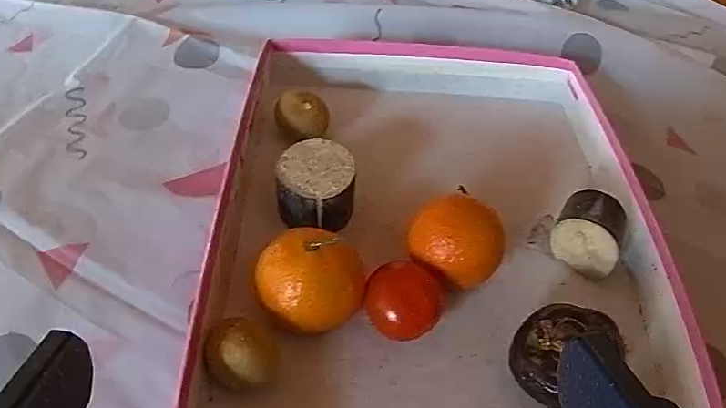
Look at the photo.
[request] I need the width of the red tomato near (401, 298). [millimeters]
[reply] 28 mm
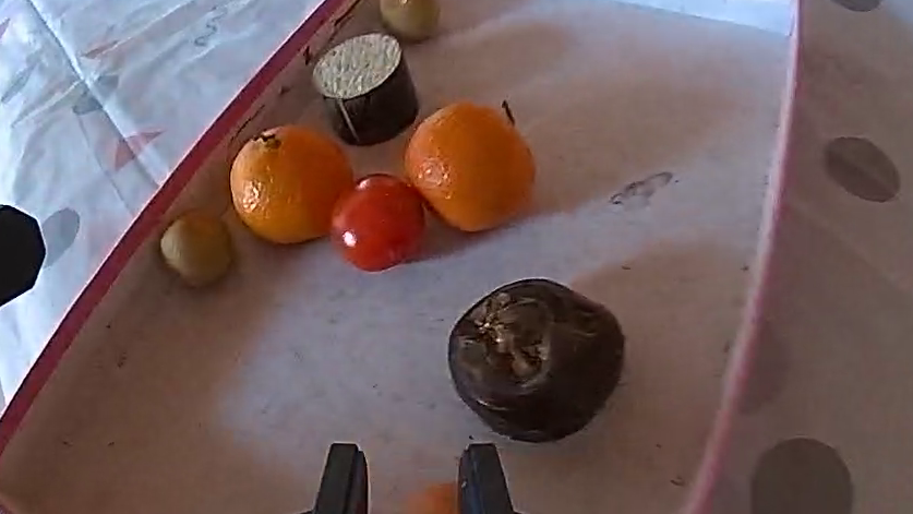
[request] I need the width of the dark round fruit near (537, 353). [millimeters]
[reply] 42 mm
